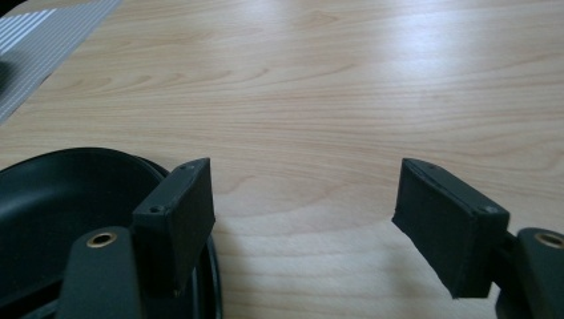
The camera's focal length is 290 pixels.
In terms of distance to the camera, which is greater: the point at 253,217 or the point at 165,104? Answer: The point at 165,104.
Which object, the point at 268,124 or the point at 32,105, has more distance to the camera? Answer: The point at 32,105.
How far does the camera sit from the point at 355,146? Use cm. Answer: Approx. 16.4 centimeters.
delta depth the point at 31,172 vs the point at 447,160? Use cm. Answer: Approx. 4.1 centimeters.
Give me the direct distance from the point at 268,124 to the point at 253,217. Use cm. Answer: Approx. 6.6 centimeters.
